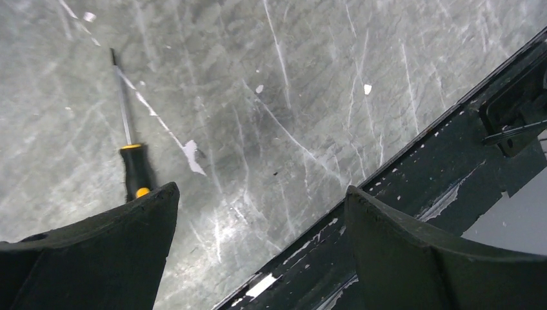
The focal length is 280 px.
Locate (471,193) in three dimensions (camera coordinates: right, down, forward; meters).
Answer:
(0.220, 0.041, 0.306)

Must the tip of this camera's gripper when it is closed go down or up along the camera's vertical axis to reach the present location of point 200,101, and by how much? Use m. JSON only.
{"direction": "up", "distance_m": 0.064}

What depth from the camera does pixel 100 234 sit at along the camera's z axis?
81 mm

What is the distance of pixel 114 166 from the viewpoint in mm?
228

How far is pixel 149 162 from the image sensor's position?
0.765ft

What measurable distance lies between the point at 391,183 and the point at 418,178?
3.2 centimetres

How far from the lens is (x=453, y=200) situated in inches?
11.82

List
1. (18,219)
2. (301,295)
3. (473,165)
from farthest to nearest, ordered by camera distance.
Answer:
(473,165) → (301,295) → (18,219)

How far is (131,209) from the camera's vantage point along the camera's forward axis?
0.336ft

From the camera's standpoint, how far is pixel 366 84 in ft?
0.89

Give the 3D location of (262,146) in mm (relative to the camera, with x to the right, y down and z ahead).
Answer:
(-10, -9, 253)

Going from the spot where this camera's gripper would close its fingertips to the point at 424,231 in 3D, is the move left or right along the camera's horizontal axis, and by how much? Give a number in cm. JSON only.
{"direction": "right", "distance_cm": 5.3}

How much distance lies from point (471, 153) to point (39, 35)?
415mm

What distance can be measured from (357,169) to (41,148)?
27.2cm

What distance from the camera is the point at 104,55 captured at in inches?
8.58

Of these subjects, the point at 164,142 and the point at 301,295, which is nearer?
the point at 164,142

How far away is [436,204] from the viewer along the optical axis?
0.30m

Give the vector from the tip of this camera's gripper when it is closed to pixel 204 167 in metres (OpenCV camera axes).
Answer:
(-0.054, -0.008, 0.094)

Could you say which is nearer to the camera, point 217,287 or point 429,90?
point 217,287

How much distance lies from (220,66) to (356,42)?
0.13 meters

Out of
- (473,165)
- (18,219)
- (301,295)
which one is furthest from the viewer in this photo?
(473,165)

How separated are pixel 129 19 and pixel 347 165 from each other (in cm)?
22.7

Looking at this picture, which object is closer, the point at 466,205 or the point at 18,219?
the point at 18,219

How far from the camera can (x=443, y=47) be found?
0.29 meters

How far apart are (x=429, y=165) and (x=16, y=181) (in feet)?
1.23

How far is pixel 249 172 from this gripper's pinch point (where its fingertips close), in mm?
105

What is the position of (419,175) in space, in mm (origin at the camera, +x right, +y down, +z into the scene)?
(155, 20, 292)
